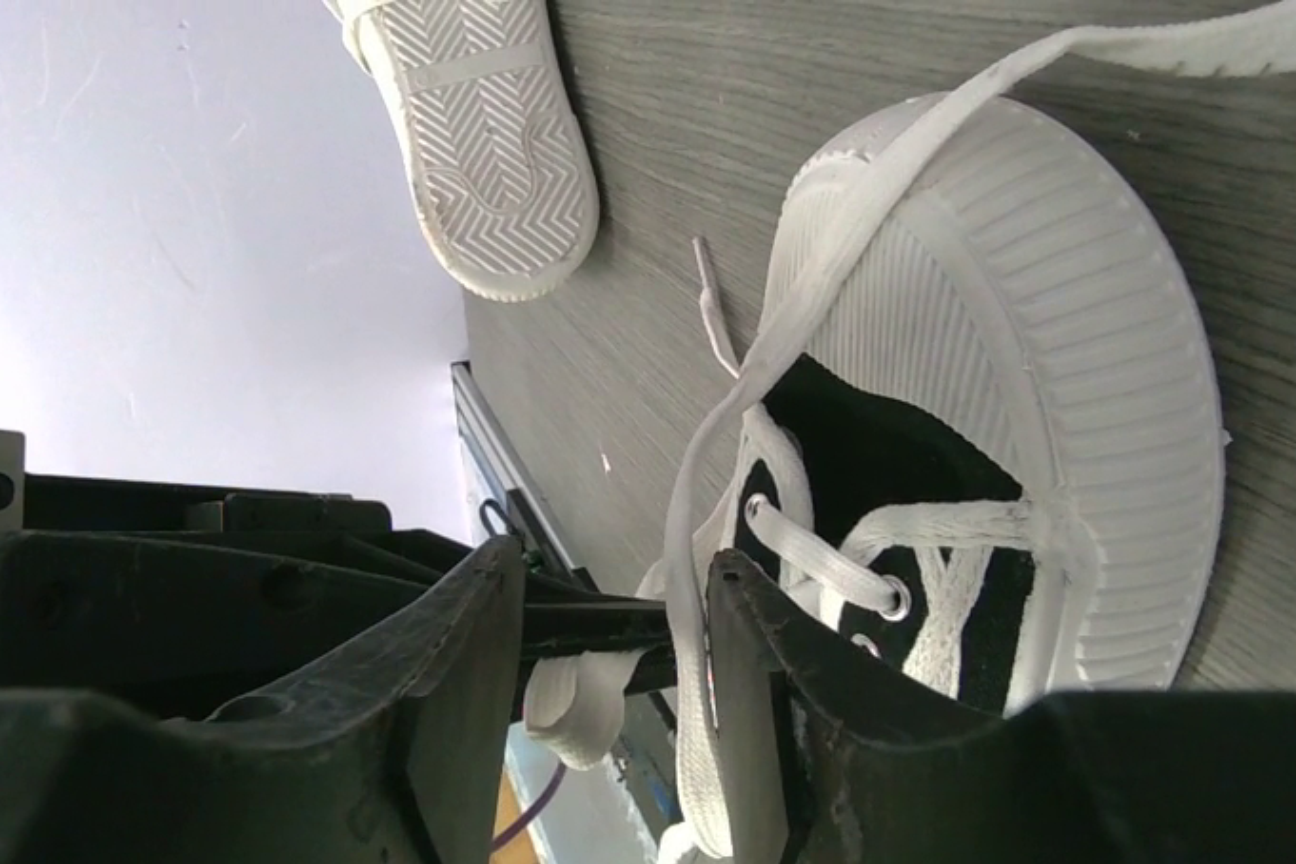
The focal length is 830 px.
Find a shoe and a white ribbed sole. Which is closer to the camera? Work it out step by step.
Shoe: at (459, 56), depth ≈ 34.5 cm
White ribbed sole: at (1013, 322), depth ≈ 12.3 cm
Depths: 12.3 < 34.5
Answer: white ribbed sole
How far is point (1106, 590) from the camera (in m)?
0.13
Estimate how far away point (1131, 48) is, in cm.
12.6
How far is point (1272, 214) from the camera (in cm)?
11.9
